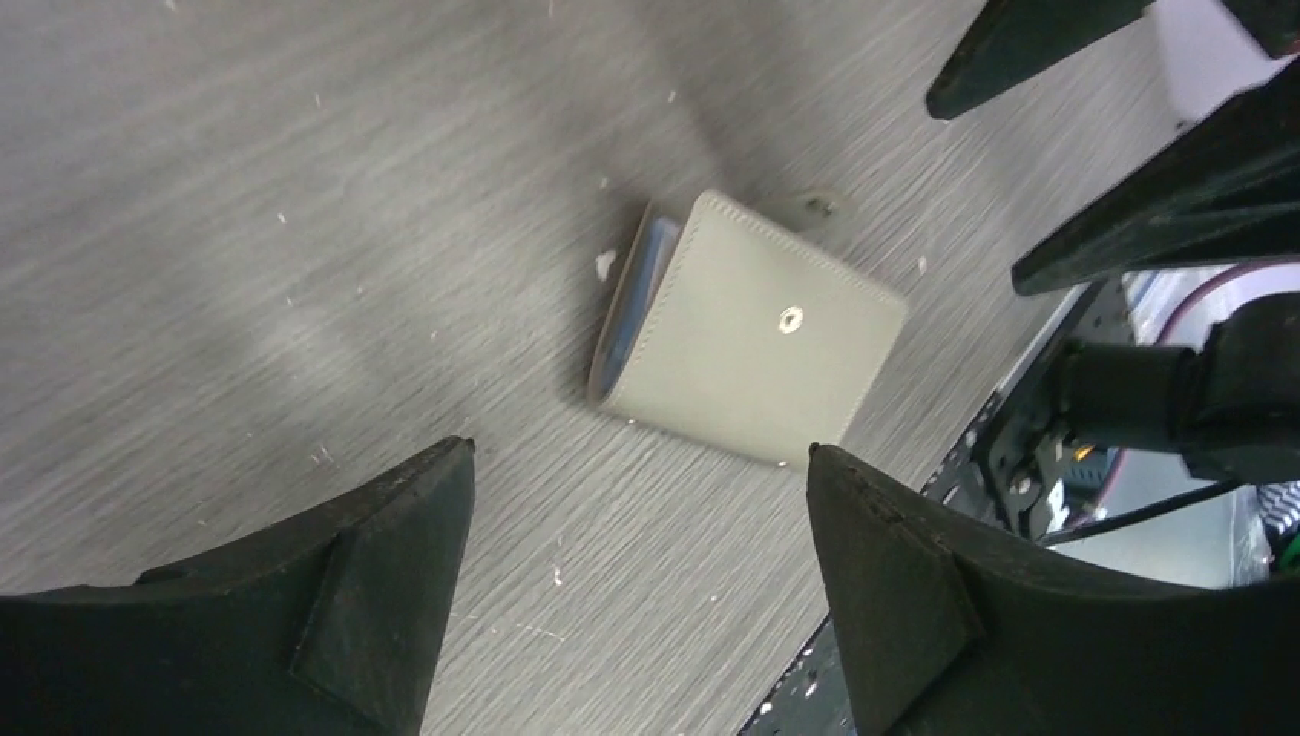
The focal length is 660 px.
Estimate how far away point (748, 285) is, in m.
0.213
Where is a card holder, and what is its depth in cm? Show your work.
Location: (751, 333)
Edges: (700, 440), (789, 233)
Apparent span = √((789 - 700)² + (440 - 233)²) = 225 px
True span ≈ 7.6 cm
Depth = focal length · true span / apparent span = 660 · 7.6 / 225 = 22.3 cm
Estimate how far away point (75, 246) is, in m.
0.147
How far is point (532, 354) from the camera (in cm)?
21.1
